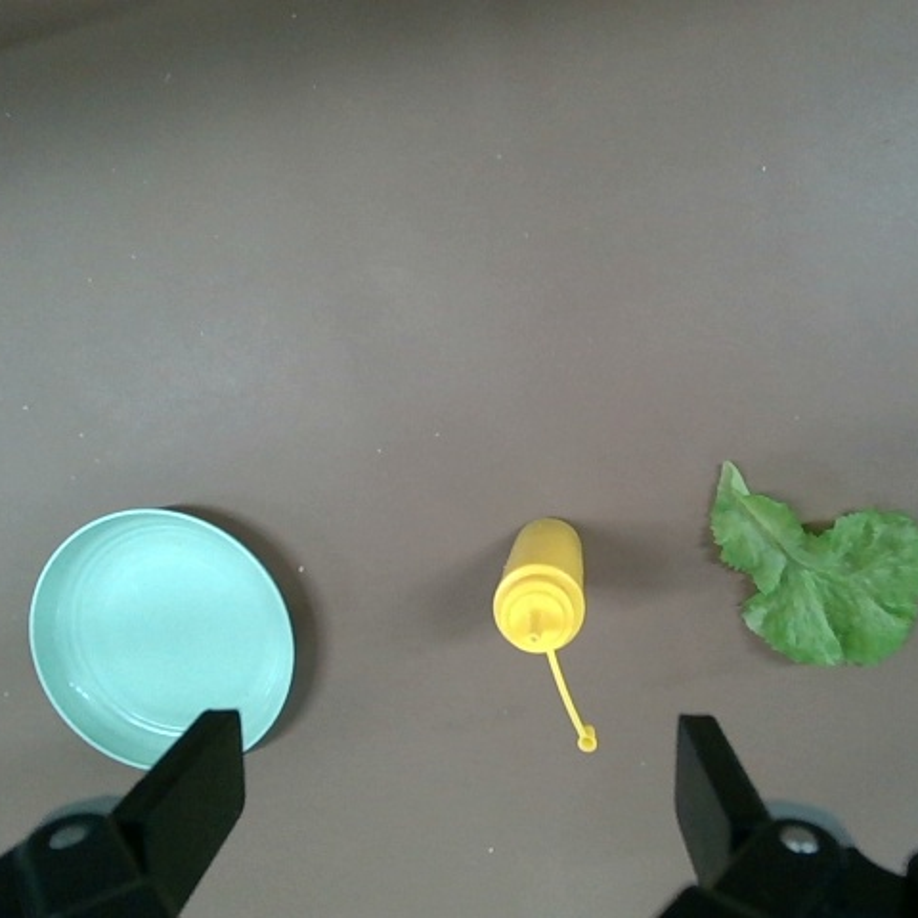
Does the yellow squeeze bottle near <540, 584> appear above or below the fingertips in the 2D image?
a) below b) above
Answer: b
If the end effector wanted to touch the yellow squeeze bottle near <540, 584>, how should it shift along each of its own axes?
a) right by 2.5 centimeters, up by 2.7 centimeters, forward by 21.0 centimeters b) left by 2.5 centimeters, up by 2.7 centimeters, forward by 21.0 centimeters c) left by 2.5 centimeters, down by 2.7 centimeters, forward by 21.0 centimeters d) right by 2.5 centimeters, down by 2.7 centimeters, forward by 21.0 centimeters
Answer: d
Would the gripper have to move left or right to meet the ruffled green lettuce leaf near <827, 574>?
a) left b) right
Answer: b
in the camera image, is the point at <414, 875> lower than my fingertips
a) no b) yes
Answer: b
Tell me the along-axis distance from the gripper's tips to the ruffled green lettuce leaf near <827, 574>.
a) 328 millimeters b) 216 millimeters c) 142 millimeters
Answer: a
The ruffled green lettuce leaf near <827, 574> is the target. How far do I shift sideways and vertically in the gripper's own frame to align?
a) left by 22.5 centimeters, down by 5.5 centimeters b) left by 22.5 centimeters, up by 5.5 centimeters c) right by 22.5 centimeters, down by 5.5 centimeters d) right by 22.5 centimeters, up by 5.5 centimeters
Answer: c
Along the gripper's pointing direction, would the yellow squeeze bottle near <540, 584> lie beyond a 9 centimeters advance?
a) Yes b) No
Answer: a
